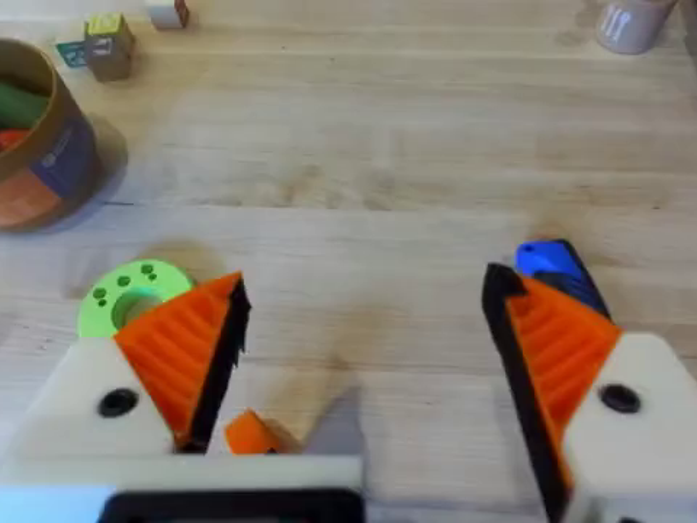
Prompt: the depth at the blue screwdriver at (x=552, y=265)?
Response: ~15.4 inches.

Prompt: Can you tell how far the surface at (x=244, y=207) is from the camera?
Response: ~18.4 inches.

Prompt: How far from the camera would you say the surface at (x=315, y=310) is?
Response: ~16.6 inches.

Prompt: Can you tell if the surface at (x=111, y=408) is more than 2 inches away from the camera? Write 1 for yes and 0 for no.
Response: 1

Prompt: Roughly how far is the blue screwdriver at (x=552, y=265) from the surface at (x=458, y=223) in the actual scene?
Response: ~3.6 inches.

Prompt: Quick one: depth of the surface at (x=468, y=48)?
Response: ~21.4 inches.

